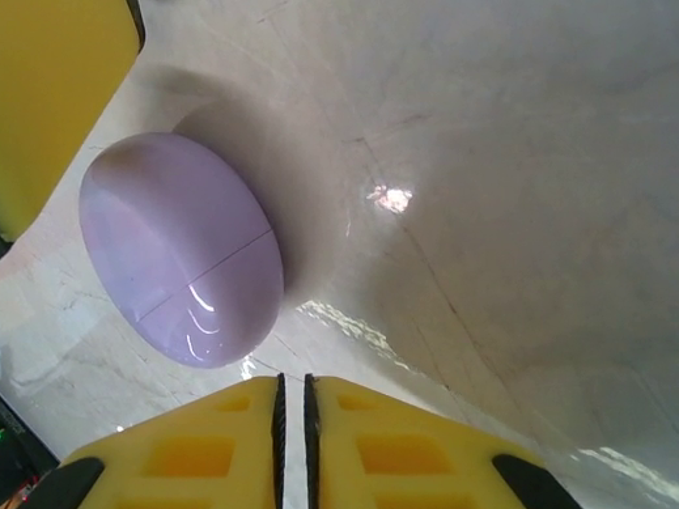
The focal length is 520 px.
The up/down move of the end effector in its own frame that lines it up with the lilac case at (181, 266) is 0.025 meters up.
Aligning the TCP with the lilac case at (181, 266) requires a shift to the left.
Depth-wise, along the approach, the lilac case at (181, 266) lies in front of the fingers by 0.006 meters.
